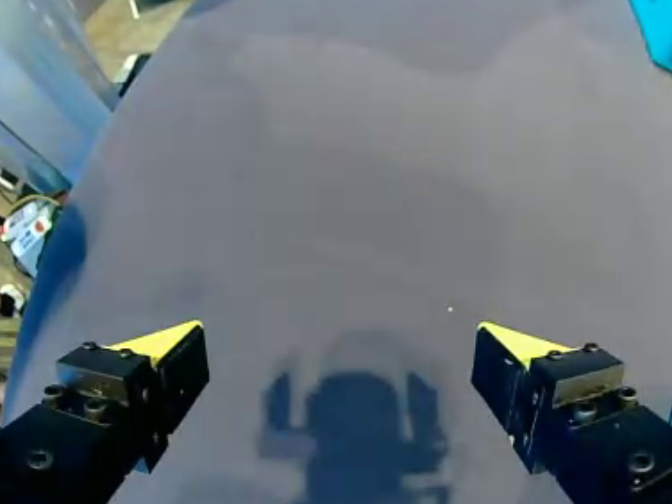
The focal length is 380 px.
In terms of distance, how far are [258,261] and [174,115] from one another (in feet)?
0.632

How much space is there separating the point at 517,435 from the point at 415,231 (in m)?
0.226

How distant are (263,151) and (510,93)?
0.250 meters

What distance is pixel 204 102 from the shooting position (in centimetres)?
35.4

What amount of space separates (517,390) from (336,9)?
43.8 cm

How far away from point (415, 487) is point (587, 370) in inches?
9.11

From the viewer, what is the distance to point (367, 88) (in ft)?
1.111

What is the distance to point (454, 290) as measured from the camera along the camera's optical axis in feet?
0.913

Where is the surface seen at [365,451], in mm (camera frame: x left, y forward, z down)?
(-21, 252, 150)

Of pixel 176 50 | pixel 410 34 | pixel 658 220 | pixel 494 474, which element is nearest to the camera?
pixel 494 474

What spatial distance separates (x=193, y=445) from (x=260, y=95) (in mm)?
330

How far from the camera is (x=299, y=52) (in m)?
0.361

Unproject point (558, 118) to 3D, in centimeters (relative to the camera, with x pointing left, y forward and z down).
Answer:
(-22.2, 30.9, -12.4)

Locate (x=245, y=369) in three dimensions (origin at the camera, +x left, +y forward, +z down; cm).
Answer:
(6.9, 27.7, 9.2)

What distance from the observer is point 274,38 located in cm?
37.2

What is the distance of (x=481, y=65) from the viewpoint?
1.098 feet

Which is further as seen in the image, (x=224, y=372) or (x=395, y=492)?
(x=224, y=372)

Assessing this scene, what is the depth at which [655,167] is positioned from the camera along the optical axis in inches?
11.13

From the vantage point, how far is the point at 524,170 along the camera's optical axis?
11.76 inches

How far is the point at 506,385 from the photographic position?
86mm

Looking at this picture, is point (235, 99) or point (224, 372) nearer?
point (224, 372)

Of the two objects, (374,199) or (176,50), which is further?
(176,50)

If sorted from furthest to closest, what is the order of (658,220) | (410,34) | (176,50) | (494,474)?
(176,50) > (410,34) > (658,220) > (494,474)
